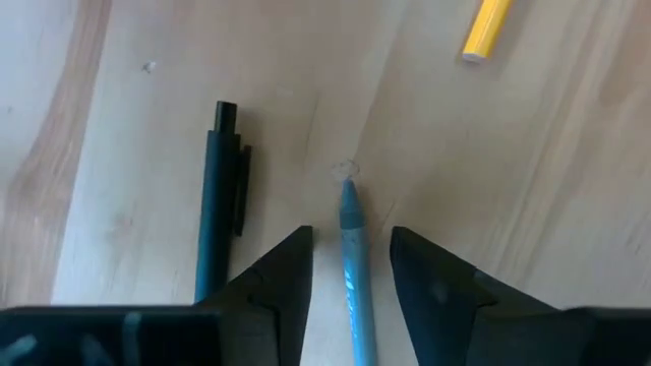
Q: What would it take, sideways and vertically, for the arm to point at the yellow pencil at (484, 28) (centimetres)? Return JSON. Positive means right and down.
A: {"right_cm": 3.3, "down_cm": -6.5}
Q: What is the black pen's position relative to the fingertips, in the tool frame (centimetres)? Return JSON. Use signs: + is right and down and forward.
A: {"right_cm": -4.3, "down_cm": -1.5, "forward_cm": -0.6}
Q: tool tip to the blue pencil at (355, 266), distance please
(Unit: centimetres) Return JSON.
A: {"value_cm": 1.0}
